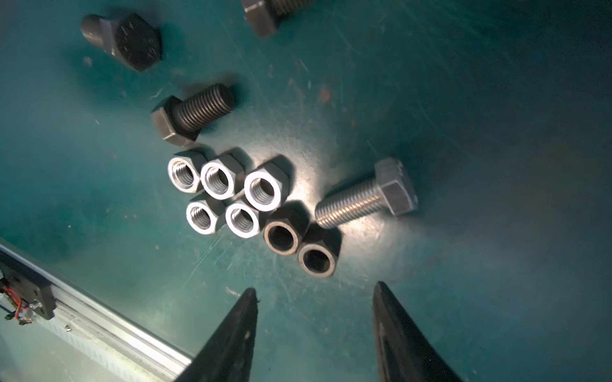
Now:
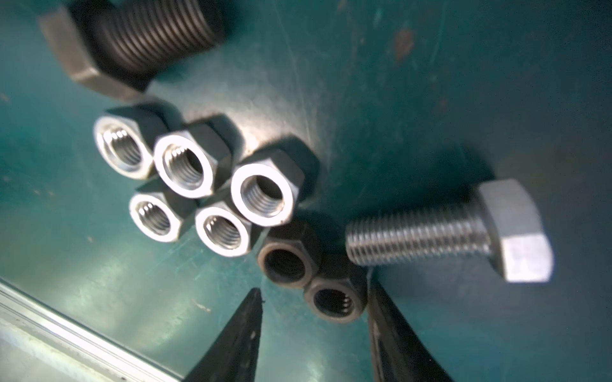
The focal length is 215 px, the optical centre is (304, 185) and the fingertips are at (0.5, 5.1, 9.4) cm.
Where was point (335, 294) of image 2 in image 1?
[316, 254]
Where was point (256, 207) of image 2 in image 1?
[259, 199]
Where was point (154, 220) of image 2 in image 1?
[199, 221]
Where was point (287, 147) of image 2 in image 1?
[275, 161]
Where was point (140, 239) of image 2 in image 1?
[190, 242]
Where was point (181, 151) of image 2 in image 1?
[216, 171]
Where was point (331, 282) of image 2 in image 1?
[311, 245]
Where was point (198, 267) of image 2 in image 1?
[229, 258]
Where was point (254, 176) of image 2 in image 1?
[257, 180]
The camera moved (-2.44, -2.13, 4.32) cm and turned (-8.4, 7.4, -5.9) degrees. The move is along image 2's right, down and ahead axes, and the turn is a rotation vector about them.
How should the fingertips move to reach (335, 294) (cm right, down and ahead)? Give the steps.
Same point in image 1: (316, 254)
Lens distortion: small
Without the rotation = (316, 254) rotated by (8.4, -7.4, 5.9) degrees = (283, 220)
Parallax in y = 220 − 294 = -74 px
Pixels from centre = 220 − 185 = 35 px
Depth = (focal length × move down − pixels from centre × move ahead) ÷ parallax = (215 × (-2.13) − 35 × 4.32) ÷ (-74) = (-457.95 − 151.2) ÷ (-74) = -609.15 ÷ (-74) = 8.2 cm
Right of the camera ≈ 1.2 cm
Down from the camera ≈ 3.9 cm
Offset = (right, down, depth) − fingertips = (1.2, 3.9, 8.2) − (0.5, 5.1, 9.4) = (0.7, -1.2, -1.2) cm
Would the fingertips close on that exact spot? maybe
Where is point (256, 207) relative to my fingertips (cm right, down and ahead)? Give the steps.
Same point in image 1: (259, 199)
Lens distortion: small
Without the rotation = (259, 199) rotated by (8.4, -7.4, 5.9) degrees = (229, 161)
Parallax in y = 161 − 207 = -46 px
Pixels from centre = 161 − 185 = -24 px
Depth = (focal length × move down − pixels from centre × move ahead) ÷ parallax = (215 × (-2.13) − (-24) × 4.32) ÷ (-46) = (-457.95 − (-103.68)) ÷ (-46) = -354.27 ÷ (-46) = 7.7 cm
Right of the camera = (x − centre x) × depth ÷ focal length = (256 − 304) × 7.7 ÷ 215 = -1.7 cm
Down from the camera = (y − centre y) × depth ÷ focal length = (207 − 185) × 7.7 ÷ 215 = 0.8 cm
Offset = (right, down, depth) − fingertips = (-1.7, 0.8, 7.7) − (0.5, 5.1, 9.4) = (-2.2, -4.3, -1.7) cm
Would the fingertips close on that exact spot? no
